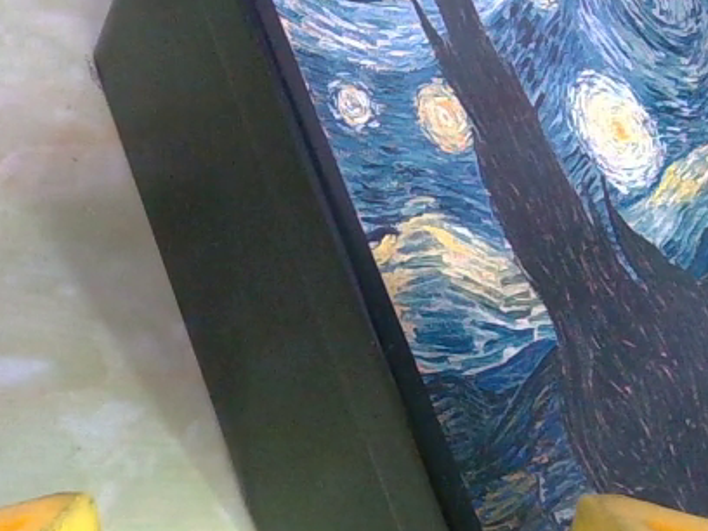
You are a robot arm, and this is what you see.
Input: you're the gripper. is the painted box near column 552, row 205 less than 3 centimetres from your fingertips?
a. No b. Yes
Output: a. No
